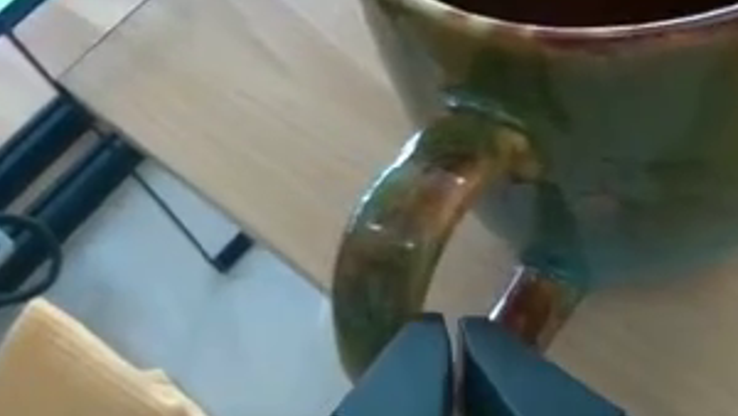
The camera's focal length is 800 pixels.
Question: By how much does the camera's distance to the surface at (156, 131) exceed its distance to the surface at (330, 252), in millimeters? A rough figure will do. Tell me briefly.
Answer: Roughly 46 millimeters.

Question: depth from camera for the surface at (712, 272)
Answer in millimeters. A rough figure will do. Tell me briefly.
Answer: 200 millimeters, roughly.

Question: Would you say the surface at (712, 99) sits under 300 millimeters away from the camera? Return a boolean.
Answer: true

Question: Is it the case that the surface at (680, 158) lies farther from the camera than the surface at (234, 281)? Return a boolean.
Answer: false

Question: quick q: the surface at (296, 377) under 200 millimeters from the cam? Return a boolean.
Answer: false

